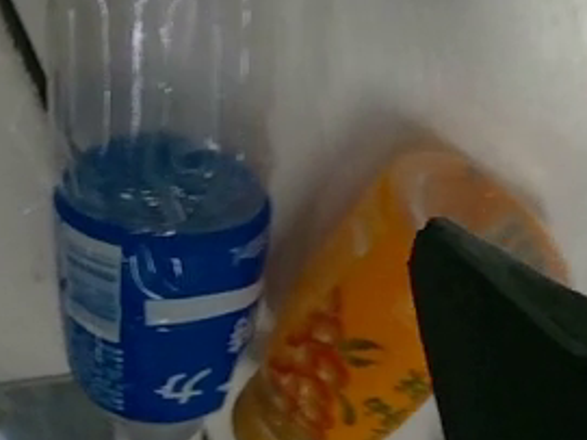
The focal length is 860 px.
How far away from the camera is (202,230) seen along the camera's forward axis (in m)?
0.24

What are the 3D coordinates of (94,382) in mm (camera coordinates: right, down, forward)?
(-60, 49, 260)

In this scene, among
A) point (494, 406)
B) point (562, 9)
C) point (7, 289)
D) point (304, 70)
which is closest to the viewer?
point (494, 406)

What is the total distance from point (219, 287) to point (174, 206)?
2.6cm

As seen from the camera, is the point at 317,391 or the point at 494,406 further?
the point at 317,391

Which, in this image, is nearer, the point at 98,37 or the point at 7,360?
the point at 98,37

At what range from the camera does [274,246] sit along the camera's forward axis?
0.968ft

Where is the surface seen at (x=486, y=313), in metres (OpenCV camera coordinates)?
(0.025, 0.012, 0.116)

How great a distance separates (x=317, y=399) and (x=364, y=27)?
0.356ft

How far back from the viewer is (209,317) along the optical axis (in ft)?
0.82

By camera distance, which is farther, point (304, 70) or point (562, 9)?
point (304, 70)

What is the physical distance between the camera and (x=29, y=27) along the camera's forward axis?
0.870 ft

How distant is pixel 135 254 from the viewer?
0.23 metres

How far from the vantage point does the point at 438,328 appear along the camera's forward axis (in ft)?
0.46

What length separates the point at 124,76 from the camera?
0.27m

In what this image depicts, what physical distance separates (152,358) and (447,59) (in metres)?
0.12

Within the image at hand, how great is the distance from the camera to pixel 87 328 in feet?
0.82

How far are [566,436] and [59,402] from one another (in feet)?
0.83

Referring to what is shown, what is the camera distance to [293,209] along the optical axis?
287 mm

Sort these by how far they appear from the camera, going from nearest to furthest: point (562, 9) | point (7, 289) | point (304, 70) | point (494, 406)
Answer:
point (494, 406), point (562, 9), point (304, 70), point (7, 289)

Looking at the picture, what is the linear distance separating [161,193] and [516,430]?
157mm

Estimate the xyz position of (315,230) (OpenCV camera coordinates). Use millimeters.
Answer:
(7, 3, 289)

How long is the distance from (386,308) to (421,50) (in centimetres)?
7.6
